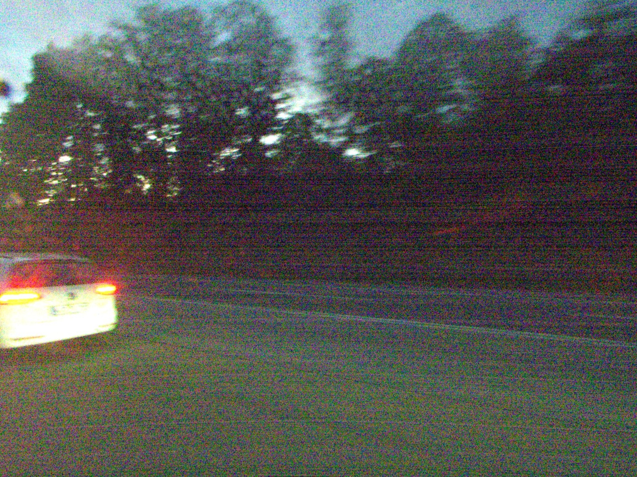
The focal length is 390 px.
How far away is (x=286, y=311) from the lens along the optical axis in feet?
32.1

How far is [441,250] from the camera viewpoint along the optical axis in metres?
22.5

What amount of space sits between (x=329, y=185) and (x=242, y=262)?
14.7 metres

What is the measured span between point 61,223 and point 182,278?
29.7 m

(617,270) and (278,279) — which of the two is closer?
(617,270)

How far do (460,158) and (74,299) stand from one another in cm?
3048

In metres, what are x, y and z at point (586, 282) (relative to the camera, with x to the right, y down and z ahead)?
(10.98, 1.76, 16.63)

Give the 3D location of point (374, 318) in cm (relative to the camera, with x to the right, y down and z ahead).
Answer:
(125, 173, 884)

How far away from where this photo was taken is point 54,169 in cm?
4935

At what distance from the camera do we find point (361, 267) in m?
20.7

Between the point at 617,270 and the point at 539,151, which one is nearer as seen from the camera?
the point at 617,270

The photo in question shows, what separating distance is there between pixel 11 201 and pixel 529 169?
67821 millimetres

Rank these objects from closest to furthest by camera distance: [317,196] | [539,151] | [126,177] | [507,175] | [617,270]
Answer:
[617,270] < [539,151] < [507,175] < [317,196] < [126,177]

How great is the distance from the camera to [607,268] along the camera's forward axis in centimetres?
1785

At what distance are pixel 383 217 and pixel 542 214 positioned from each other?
921 centimetres

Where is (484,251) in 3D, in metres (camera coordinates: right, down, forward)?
(8.81, 0.69, 21.36)

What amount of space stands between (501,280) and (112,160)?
4086 centimetres

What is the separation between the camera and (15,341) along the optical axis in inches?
171

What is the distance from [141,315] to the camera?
16.7ft

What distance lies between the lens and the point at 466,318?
9.01m

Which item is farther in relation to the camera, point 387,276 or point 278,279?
point 278,279

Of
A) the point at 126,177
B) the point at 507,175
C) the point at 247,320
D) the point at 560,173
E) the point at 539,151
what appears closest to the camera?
the point at 247,320

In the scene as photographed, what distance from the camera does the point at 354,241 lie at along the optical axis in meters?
25.8
